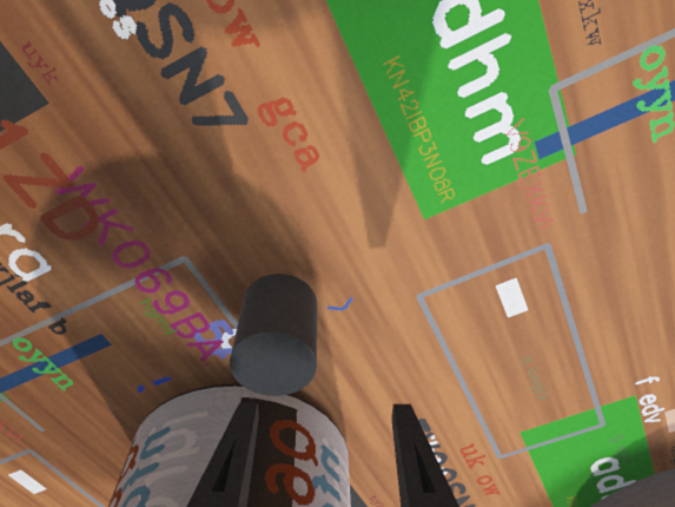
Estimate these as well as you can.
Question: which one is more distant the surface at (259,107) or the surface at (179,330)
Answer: surface at (179,330)

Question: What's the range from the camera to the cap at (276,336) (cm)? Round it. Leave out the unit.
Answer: 12

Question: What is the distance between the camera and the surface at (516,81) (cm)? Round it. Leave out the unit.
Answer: 11

